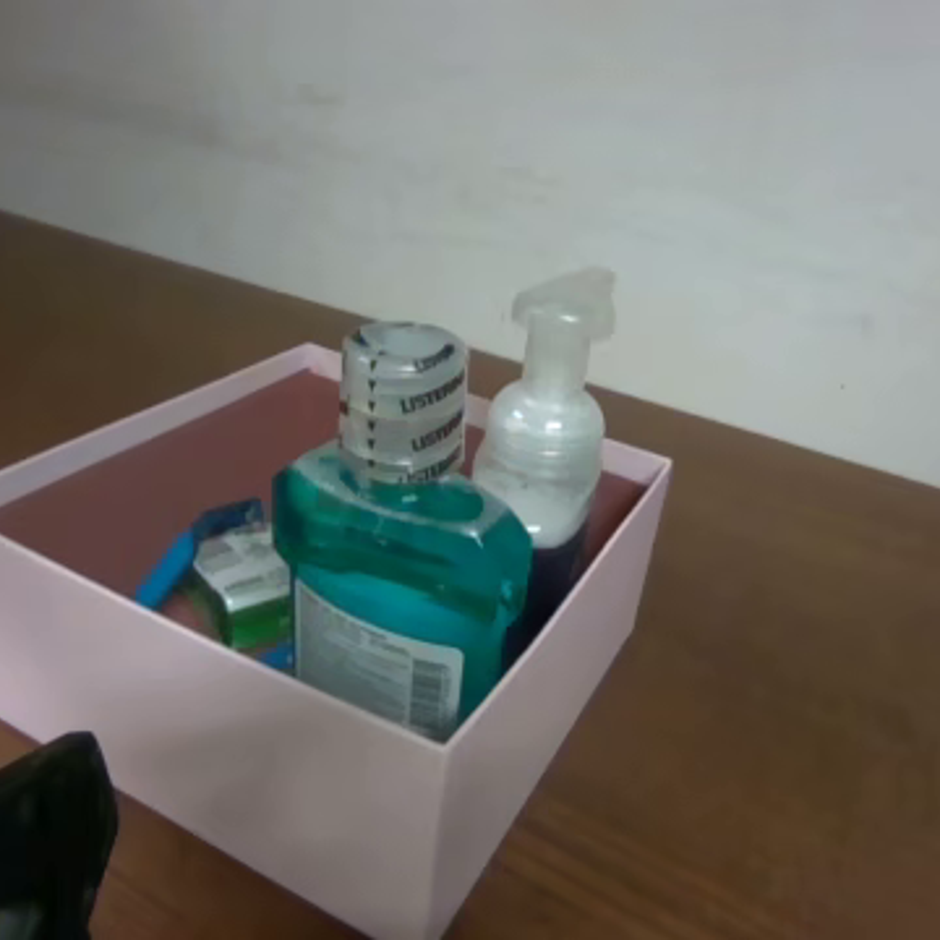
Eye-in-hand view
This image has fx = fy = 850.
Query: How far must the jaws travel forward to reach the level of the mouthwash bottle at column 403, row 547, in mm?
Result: 120
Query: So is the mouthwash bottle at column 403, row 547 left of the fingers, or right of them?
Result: left
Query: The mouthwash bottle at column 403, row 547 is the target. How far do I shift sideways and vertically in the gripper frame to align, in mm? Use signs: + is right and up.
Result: -31, -39
